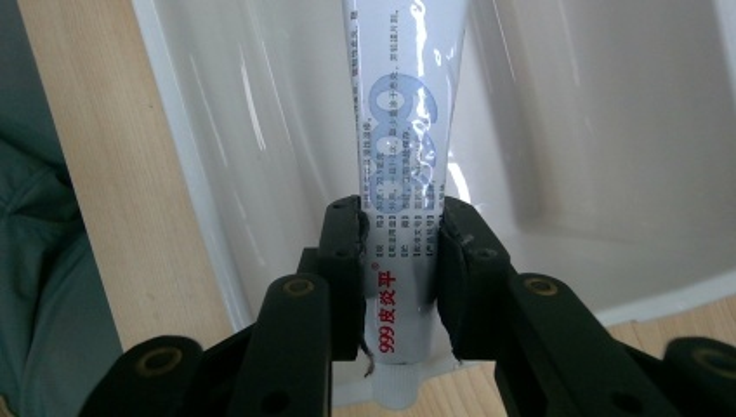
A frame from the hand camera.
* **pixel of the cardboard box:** Cardboard box not found.
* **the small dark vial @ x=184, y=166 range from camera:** Not in the image.
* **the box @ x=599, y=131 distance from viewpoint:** 9.5in.
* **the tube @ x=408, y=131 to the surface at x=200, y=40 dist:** 8.2in.
